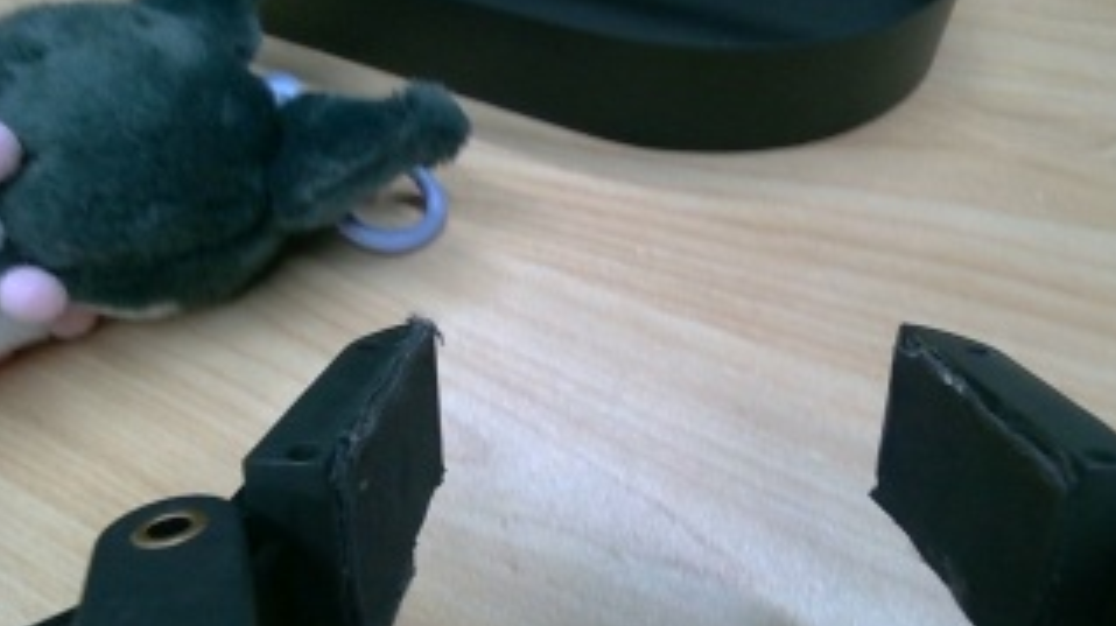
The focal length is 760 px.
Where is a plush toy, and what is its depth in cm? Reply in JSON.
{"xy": [99, 152], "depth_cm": 13.0}
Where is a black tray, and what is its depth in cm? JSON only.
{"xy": [634, 12], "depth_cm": 23.6}
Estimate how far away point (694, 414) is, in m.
0.15
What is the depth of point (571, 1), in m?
0.24
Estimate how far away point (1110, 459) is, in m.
0.07
